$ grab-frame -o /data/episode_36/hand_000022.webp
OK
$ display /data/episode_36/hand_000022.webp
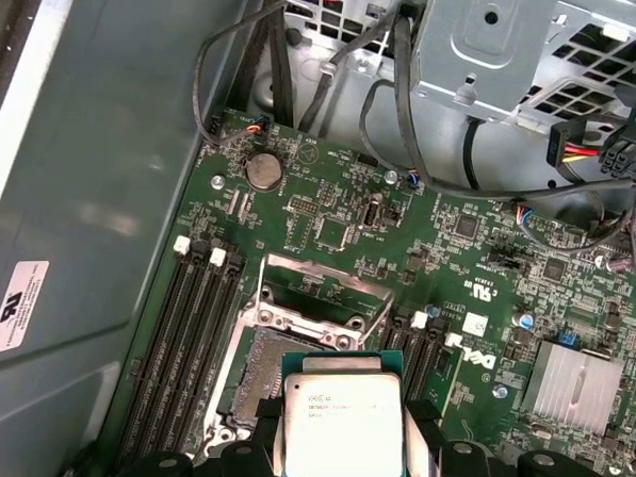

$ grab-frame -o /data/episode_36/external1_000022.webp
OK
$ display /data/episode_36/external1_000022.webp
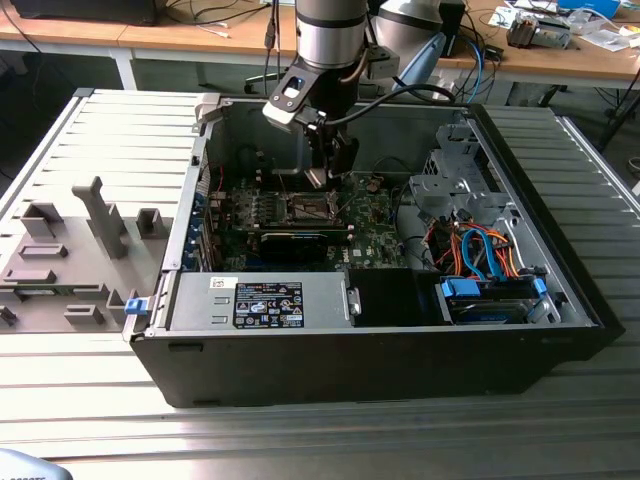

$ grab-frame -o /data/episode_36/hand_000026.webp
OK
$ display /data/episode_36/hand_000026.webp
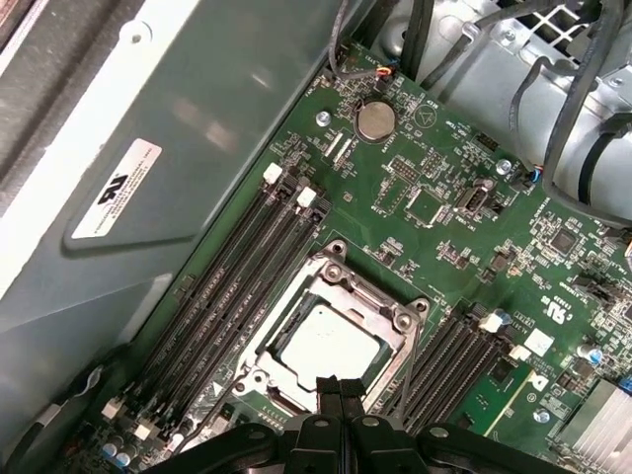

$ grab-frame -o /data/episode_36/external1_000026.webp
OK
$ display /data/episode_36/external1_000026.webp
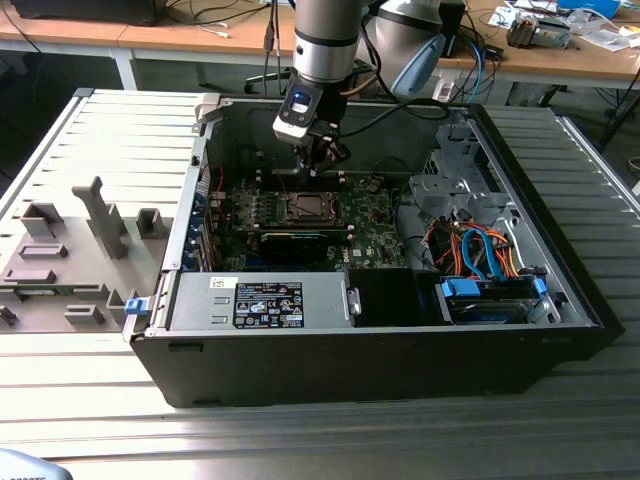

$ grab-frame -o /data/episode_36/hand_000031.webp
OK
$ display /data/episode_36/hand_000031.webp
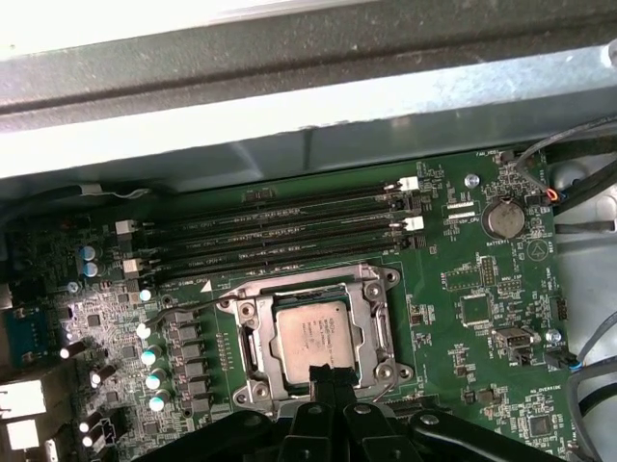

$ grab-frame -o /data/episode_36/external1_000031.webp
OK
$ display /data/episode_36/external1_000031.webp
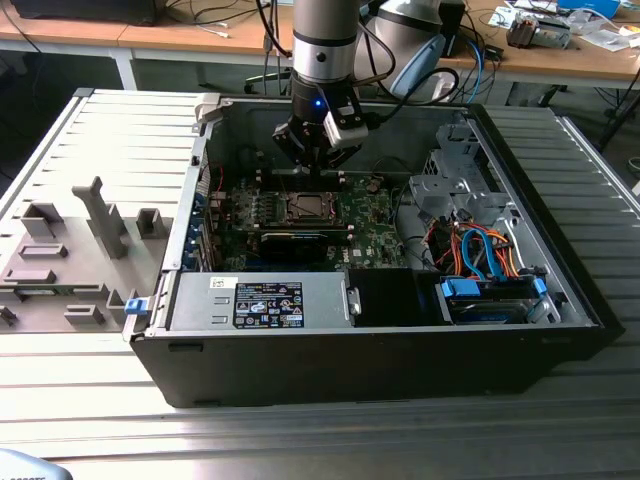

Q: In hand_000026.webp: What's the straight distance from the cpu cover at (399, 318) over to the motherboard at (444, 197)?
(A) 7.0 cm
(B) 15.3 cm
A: (A)
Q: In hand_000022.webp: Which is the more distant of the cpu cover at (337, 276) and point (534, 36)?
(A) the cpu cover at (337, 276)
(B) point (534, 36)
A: (A)
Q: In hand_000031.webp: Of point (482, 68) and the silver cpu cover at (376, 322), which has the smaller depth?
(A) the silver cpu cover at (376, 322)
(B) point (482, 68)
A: (B)
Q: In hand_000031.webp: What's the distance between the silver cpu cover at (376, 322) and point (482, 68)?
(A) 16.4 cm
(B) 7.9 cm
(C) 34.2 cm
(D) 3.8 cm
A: (A)
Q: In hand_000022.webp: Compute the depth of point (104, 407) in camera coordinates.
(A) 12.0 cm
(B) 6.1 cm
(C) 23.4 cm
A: (C)
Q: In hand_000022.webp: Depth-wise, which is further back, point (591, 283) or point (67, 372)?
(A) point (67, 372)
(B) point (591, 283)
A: (B)
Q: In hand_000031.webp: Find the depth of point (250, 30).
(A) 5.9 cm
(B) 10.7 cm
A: (A)
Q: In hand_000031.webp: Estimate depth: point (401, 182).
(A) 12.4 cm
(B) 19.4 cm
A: (B)
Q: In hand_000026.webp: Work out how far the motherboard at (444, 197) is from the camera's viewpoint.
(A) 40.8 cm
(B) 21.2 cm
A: (B)
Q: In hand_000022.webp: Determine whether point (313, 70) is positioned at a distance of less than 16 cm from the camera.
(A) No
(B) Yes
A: (A)
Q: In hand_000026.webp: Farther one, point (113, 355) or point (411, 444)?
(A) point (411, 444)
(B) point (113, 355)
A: (B)
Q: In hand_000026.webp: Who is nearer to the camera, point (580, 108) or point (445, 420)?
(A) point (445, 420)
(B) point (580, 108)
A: (B)
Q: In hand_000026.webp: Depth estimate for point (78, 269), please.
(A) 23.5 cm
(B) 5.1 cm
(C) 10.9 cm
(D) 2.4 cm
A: (C)
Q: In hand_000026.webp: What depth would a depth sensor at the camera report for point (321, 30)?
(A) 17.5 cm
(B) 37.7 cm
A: (A)
